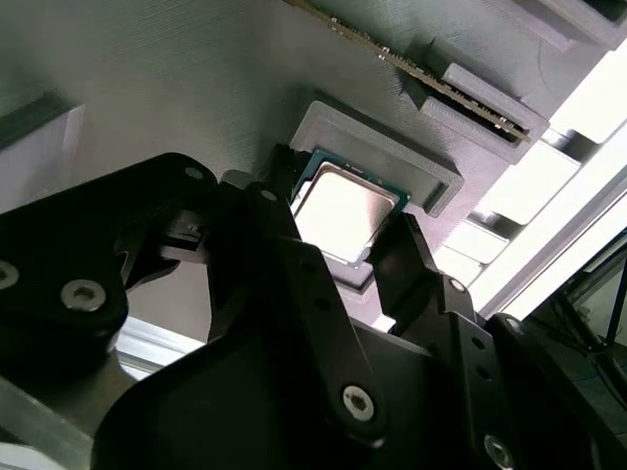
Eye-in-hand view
From the camera, how far is the spot at column 345, row 178 (cm)? A rough figure will do. 14 centimeters.
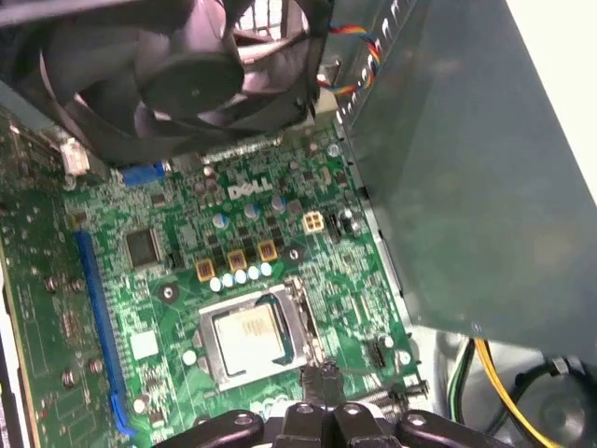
From the camera, how far is the spot at column 74, row 61 (cm)? A rough figure will do. 11 centimeters.
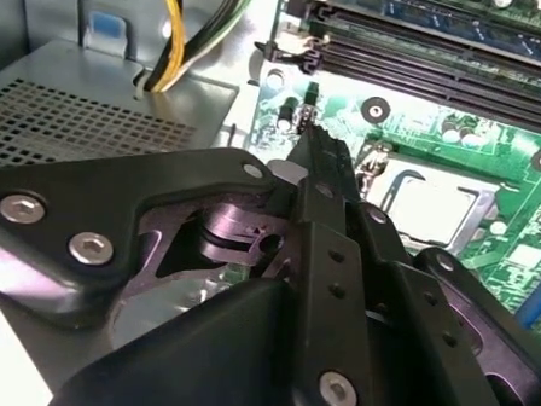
From the camera, how far is the spot at column 209, row 121 (cm)? A rough figure will do. 19 centimeters.
